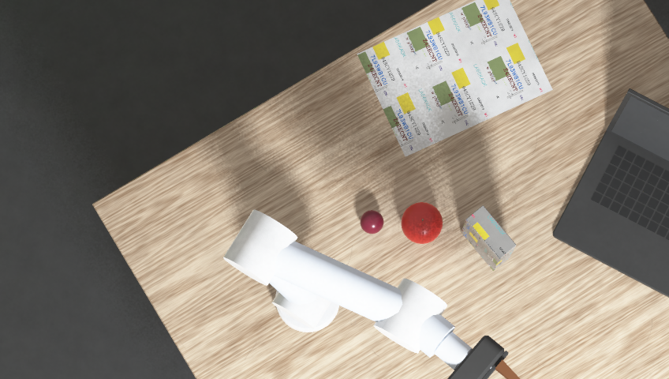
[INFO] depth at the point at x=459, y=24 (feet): 16
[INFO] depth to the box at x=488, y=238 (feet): 15
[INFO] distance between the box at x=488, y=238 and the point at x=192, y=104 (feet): 4
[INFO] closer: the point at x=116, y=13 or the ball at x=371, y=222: ball at x=371, y=222
